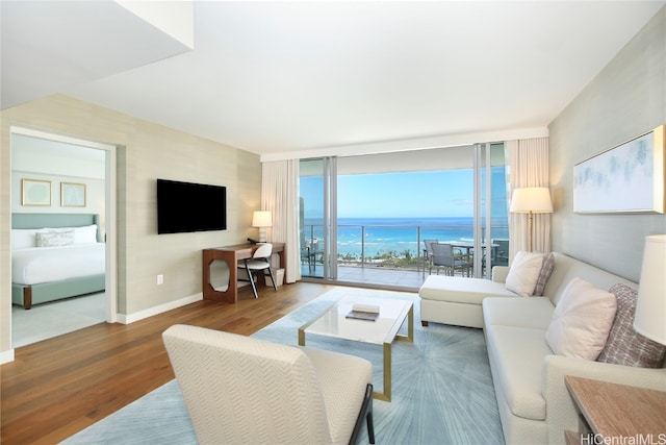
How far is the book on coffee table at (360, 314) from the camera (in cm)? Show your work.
Edges: (349, 310), (379, 314)
True size ≈ 25.9 cm
Apparent size = √((379 − 349)² + (314 − 310)²) = 30 px
Focal length ≈ 300 px
Distance from the camera = focal length × true size / apparent size = 300 × 25.9 / 30 = 259.0 cm
